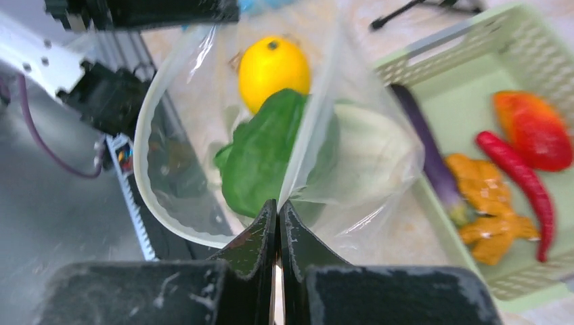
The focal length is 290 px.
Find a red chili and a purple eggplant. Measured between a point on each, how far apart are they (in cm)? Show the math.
Red chili: at (495, 147), depth ≈ 35.3 cm
Purple eggplant: at (439, 175), depth ≈ 34.7 cm
Gap across the image ≈ 7.9 cm
Depth gap = 35.3 - 34.7 = 0.6 cm
Total distance = sqrt(gap across the image^2 + depth gap^2) = sqrt(7.9^2 + 0.6^2) = 7.9 cm
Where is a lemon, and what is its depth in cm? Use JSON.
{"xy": [273, 64], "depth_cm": 22.4}
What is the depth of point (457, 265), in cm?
32.0
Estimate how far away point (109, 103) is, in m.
0.366
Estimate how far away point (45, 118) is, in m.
0.555
